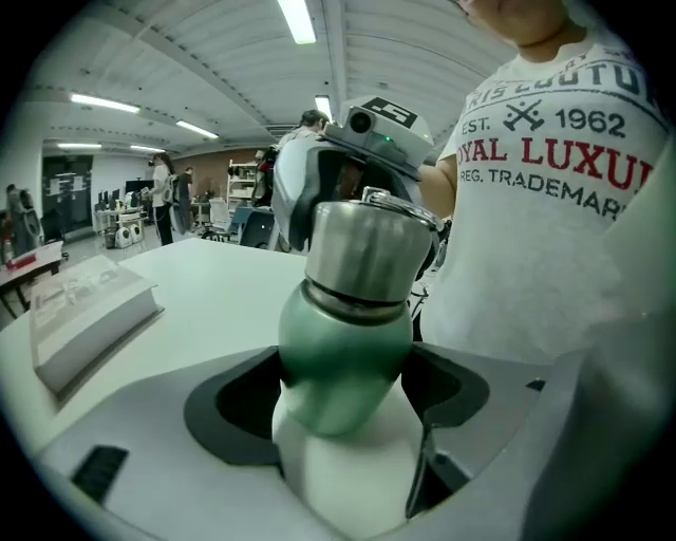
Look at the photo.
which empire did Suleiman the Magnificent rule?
The Ottoman Empire
Please report the distance between the lens and pixel (394, 362). Tell me briefly.
That's 8.3 centimeters.
Work out how far the point located at (343, 344) is from the camera's viewpoint. Tell me briefly.
Somewhere near 7.2 centimeters.
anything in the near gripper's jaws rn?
Yes, it has the rounded green body of a metal-topped container between its jaws.
In this photo, does pixel (325, 349) lie less than 20 centimeters from the point the shot was taken from? (yes/no)
Yes.
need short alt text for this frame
Fisheye gripper view of a workshop, with a person in a printed white T-shirt standing by a white table.
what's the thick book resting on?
The thick book is lying on the white table.
